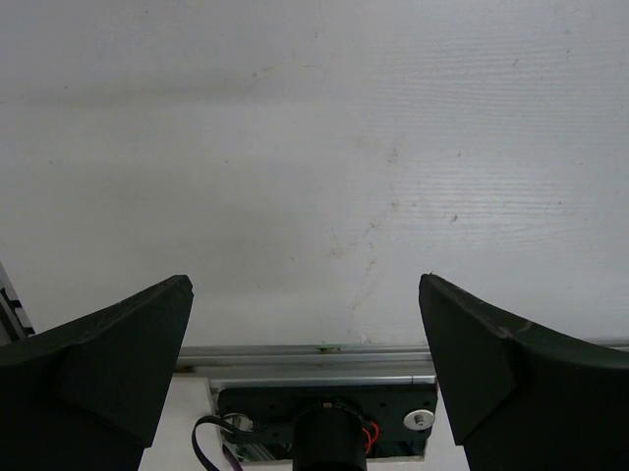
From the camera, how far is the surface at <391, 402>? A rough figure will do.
35 centimetres
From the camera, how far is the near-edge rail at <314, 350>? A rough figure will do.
32 centimetres
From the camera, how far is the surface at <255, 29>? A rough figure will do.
21 centimetres
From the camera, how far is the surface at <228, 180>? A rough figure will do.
25 centimetres
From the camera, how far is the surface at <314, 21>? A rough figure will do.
21 centimetres
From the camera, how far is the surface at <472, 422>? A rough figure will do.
10 centimetres
